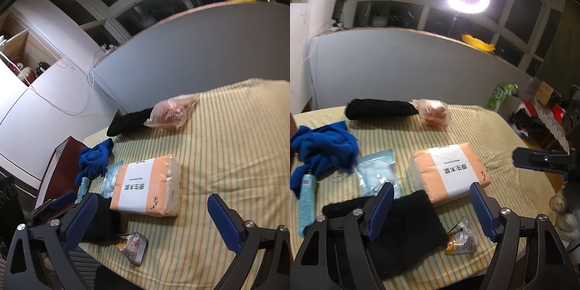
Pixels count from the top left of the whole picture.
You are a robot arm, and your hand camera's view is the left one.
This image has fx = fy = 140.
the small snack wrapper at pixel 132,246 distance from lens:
166 mm
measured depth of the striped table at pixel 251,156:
155 mm
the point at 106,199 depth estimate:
233 mm
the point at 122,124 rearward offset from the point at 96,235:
131 mm
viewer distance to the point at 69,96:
613 mm
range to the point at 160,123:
261 mm
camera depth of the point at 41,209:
170 mm
